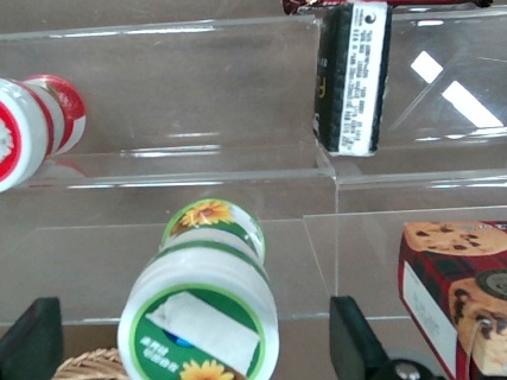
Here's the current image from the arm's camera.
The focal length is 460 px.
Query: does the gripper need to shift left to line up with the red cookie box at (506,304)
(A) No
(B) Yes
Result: (A)
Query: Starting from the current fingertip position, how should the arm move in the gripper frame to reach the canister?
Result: Right: 0.1 centimeters, then down: 0.4 centimeters, then back: 0.7 centimeters
